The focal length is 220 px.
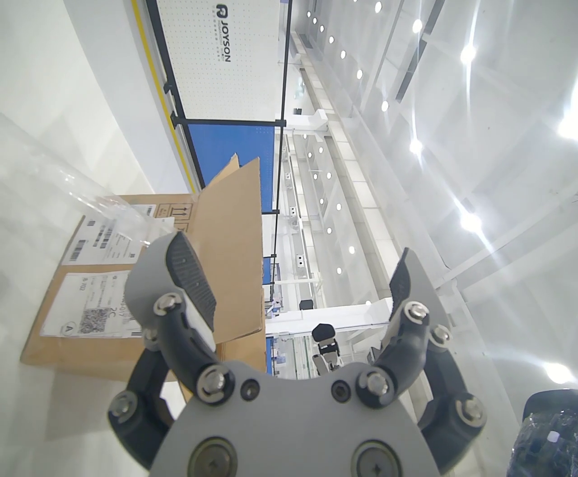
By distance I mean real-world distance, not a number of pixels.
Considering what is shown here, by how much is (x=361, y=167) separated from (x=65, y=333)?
6.609 meters

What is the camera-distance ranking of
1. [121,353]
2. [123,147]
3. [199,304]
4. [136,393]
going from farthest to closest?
[123,147]
[121,353]
[199,304]
[136,393]

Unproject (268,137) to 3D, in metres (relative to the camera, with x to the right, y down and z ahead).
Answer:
(-0.302, -1.124, 2.388)

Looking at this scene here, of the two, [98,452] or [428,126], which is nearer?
[98,452]

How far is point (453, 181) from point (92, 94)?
489.9 cm

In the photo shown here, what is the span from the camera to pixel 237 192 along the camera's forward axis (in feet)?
0.909

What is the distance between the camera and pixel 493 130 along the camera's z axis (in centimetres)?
312.4

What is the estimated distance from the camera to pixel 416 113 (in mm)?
4434

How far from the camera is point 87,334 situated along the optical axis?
0.213m

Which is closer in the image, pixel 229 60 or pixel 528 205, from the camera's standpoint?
pixel 229 60

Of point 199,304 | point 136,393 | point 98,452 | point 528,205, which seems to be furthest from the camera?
point 528,205

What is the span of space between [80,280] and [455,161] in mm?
4961

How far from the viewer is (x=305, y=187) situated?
7.917m

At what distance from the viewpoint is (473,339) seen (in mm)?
3651

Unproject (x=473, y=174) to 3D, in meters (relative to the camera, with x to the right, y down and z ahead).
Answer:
(3.024, -1.091, 3.540)

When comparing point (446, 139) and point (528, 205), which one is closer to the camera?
point (528, 205)

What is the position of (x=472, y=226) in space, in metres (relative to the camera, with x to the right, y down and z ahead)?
(3.047, -0.199, 3.612)

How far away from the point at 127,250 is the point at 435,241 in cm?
504.9

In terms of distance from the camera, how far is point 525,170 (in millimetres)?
2805

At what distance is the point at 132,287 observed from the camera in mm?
82

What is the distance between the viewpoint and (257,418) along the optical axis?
5.2cm

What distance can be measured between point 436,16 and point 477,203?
3553mm

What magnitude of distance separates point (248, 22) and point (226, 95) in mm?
610
